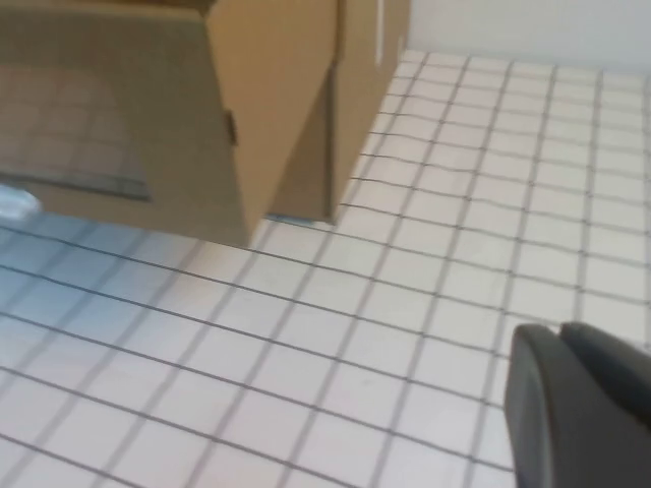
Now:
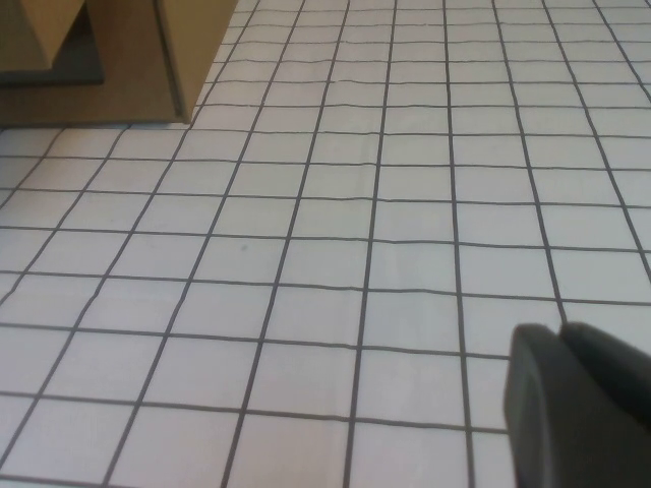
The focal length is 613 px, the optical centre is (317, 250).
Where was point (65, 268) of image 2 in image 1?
[216, 369]
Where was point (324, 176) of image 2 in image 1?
[453, 313]
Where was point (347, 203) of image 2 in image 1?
[471, 351]
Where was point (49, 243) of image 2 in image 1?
[204, 337]
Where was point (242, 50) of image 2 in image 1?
[390, 144]
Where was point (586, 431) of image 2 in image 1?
on the gripper
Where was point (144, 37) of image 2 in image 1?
[312, 157]
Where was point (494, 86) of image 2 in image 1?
[634, 236]
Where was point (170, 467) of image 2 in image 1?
out of view
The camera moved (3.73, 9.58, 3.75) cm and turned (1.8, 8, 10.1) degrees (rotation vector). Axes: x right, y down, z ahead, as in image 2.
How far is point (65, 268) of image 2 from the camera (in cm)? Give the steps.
Same point in image 1: (216, 369)
Lens distortion: small
Corrected for the turn = (216, 369) rotated by (-1.8, -8, -10.1) degrees = (150, 417)
Disparity in y = 417 - 268 = 149 px
Pixels from centre = 417 - 250 = 167 px
Depth = (focal length * move down - pixels from centre * move ahead) / disparity = (613 * 9.58 - 167 * 3.75) / 149 = (5872.54 - 626.25) / 149 = 5246.29 / 149 = 35.2 cm
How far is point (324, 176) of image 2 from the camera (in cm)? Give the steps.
Same point in image 1: (453, 313)
Lens distortion: small
Corrected for the turn = (453, 313) rotated by (-1.8, -8, -10.1) degrees = (376, 314)
Disparity in y = 314 - 176 = 138 px
Pixels from centre = 314 - 250 = 64 px
Depth = (focal length * move down - pixels from centre * move ahead) / disparity = (613 * 9.58 - 64 * 3.75) / 138 = (5872.54 - 240) / 138 = 5632.54 / 138 = 40.8 cm
